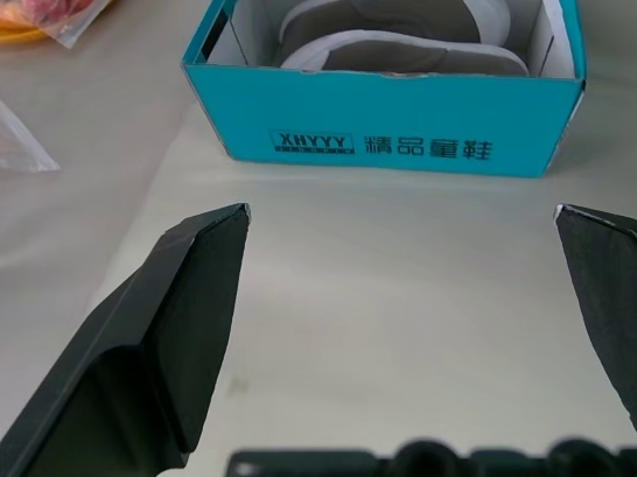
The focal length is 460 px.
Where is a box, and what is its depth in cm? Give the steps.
Position in the image: (471, 124)
Edge pixels: (186, 70), (584, 45)
Size in the image = √((584 - 186)² + (70 - 45)²) = 399 px
Physical size ≈ 19.9 cm
Depth = focal length · physical size / size in the image = 460 · 19.9 / 399 = 22.9 cm
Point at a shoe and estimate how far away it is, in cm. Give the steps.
Position in the image: (432, 5)
Edge pixels: (283, 21), (507, 5)
Size in the image = √((507 - 283)² + (21 - 5)²) = 225 px
Physical size ≈ 14.7 cm
Depth = focal length · physical size / size in the image = 460 · 14.7 / 225 = 30.1 cm
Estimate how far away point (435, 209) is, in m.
0.255
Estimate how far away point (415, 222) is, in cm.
25.2
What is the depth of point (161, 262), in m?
0.071
